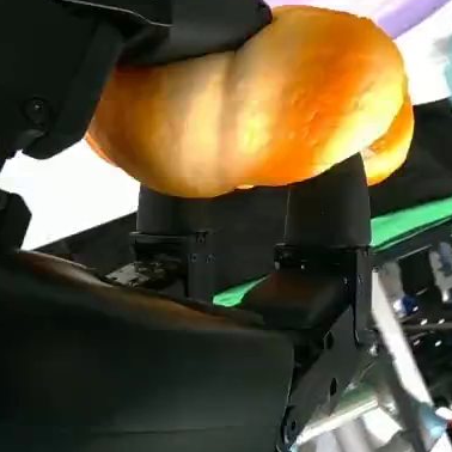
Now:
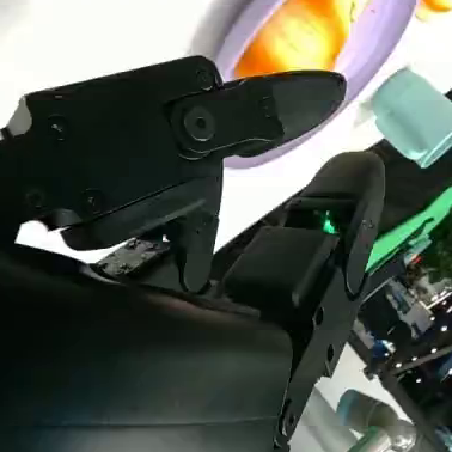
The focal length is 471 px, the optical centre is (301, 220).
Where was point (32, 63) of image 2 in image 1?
out of view
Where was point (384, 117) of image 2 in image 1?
out of view
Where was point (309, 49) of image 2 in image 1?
out of view
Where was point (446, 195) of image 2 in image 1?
out of view
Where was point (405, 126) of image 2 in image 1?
out of view
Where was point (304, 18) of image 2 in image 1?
out of view
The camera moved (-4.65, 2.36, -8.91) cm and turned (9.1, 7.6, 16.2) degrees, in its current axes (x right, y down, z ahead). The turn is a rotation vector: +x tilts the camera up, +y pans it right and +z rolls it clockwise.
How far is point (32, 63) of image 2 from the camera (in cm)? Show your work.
Same point in image 1: out of view, so can't triangulate
Depth by eye ≈ 19.8 cm
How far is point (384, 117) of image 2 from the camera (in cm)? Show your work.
Same point in image 1: out of view, so can't triangulate
Depth by eye ≈ 53.0 cm
